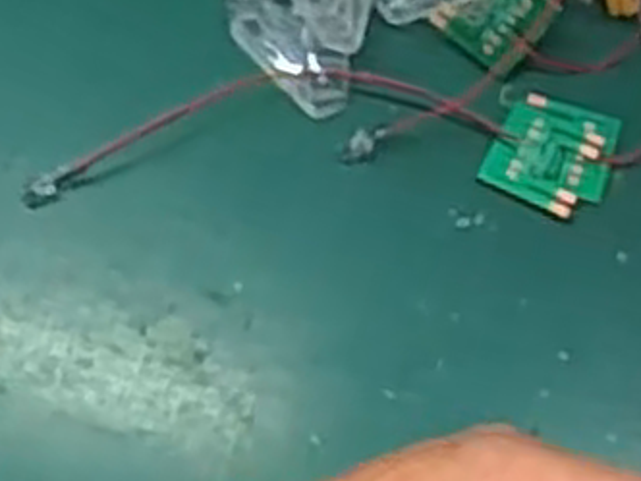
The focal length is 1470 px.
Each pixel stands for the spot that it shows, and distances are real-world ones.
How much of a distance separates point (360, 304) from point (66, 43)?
106 mm

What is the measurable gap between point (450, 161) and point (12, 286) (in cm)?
11.4

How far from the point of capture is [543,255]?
0.370 meters

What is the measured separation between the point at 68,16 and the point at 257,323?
0.100m

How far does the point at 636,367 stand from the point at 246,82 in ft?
0.411

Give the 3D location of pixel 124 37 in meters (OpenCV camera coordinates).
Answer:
(-0.052, -0.054, 0.395)

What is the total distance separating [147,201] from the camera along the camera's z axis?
1.251 ft

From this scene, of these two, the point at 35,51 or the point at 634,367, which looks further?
the point at 35,51

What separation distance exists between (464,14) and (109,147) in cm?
9.8

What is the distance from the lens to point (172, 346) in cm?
36.9

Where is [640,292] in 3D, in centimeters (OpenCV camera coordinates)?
(8.0, 1.3, 36.5)

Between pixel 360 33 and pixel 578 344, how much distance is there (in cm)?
10.0

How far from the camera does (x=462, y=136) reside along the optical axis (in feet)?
1.245

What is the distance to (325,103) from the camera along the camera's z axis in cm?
38.6

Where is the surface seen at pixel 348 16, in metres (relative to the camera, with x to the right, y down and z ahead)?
(0.007, -0.059, 0.388)

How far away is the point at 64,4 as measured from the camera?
40.0 centimetres

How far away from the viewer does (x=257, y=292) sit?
0.373 metres

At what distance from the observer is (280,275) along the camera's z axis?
374mm

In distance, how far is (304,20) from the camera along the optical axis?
38.9 centimetres
